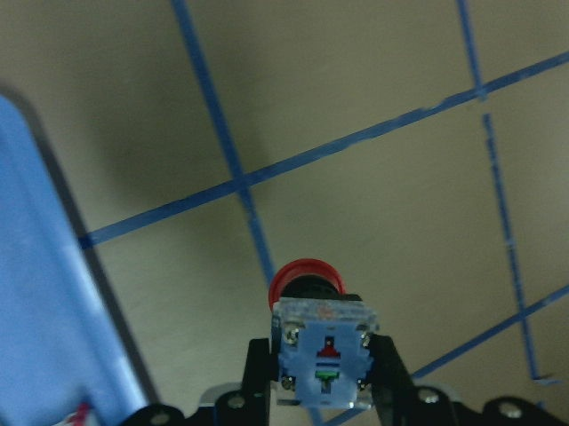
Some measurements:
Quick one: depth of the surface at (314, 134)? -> 343 millimetres
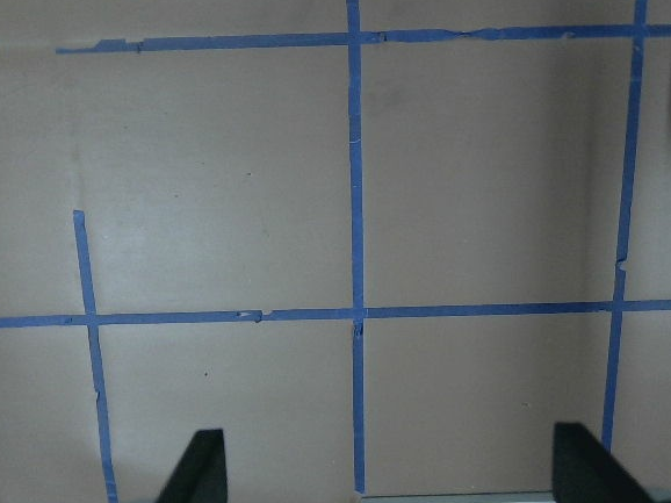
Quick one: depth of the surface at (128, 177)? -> 477 millimetres
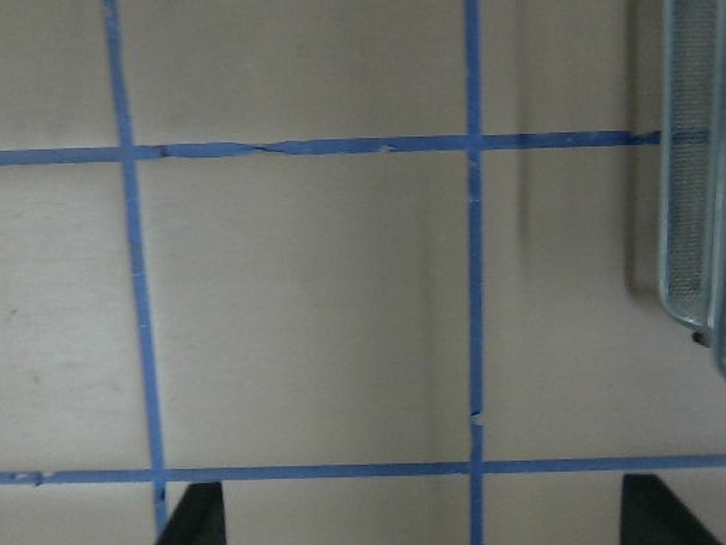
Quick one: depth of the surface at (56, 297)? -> 473 millimetres
